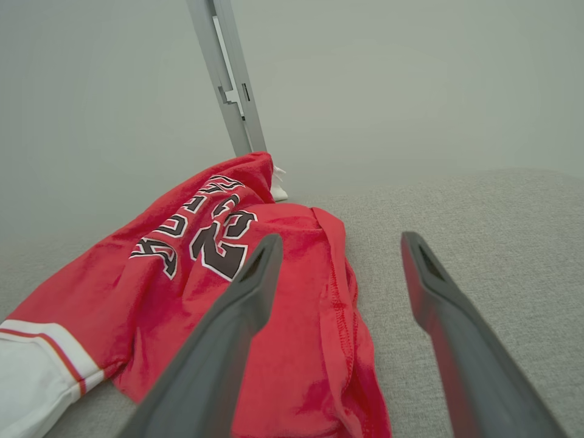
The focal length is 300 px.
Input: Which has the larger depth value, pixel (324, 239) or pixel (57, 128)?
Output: pixel (57, 128)
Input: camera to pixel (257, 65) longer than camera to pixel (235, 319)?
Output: Yes.
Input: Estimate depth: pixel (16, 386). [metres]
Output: 0.226
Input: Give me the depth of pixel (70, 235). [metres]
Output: 0.490
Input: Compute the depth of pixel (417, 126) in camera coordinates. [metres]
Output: 0.648
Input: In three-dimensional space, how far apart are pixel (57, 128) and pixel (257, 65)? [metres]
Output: 0.498
